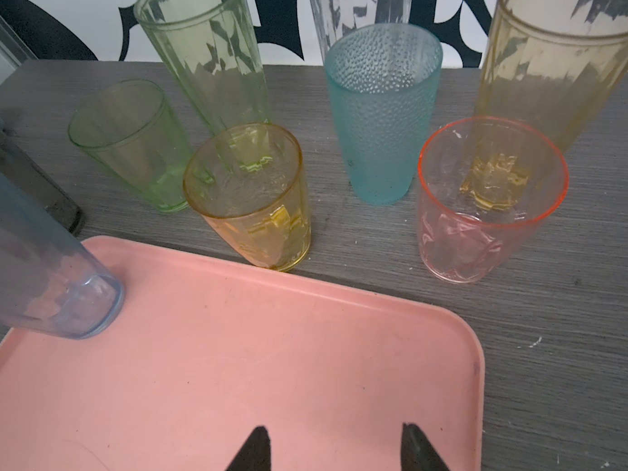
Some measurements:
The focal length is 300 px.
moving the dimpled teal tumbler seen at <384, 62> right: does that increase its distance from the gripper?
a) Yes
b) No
a)
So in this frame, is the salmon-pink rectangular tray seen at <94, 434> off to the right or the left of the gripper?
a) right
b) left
b)
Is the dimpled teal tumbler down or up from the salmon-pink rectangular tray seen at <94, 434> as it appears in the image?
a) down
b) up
b)
